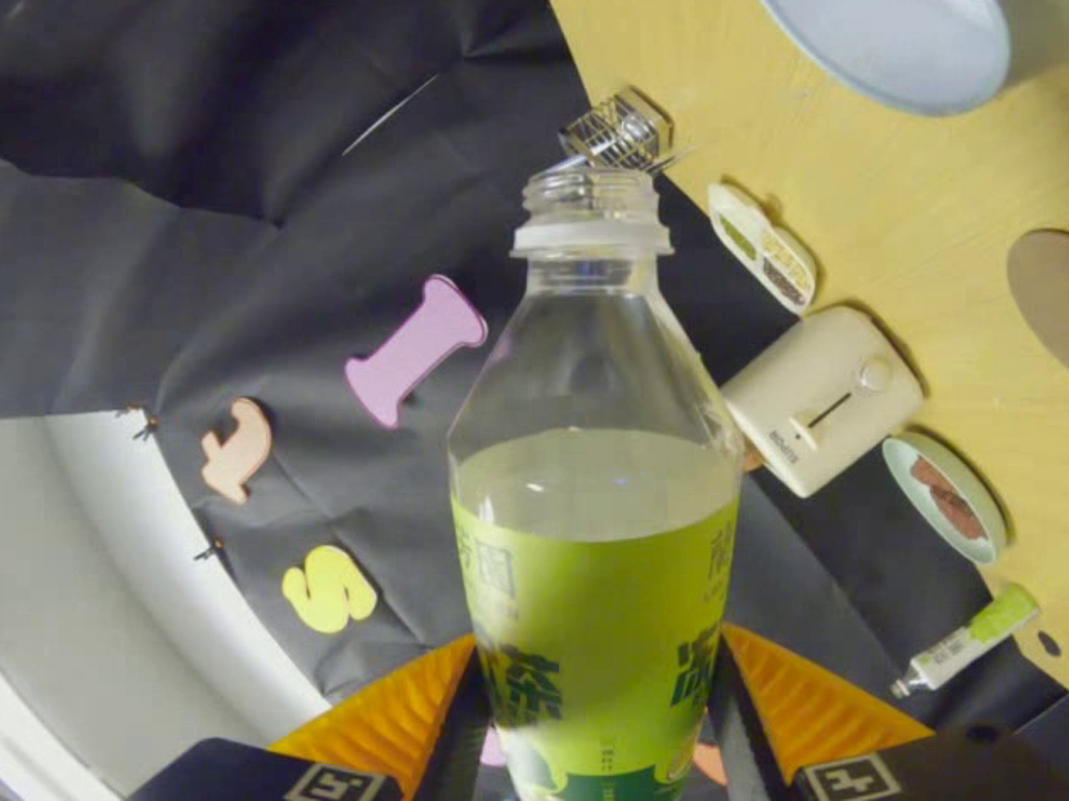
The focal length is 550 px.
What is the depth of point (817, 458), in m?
0.58
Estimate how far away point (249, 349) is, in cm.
102.7
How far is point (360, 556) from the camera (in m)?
1.01
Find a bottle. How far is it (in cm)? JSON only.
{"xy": [597, 451], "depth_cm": 9.9}
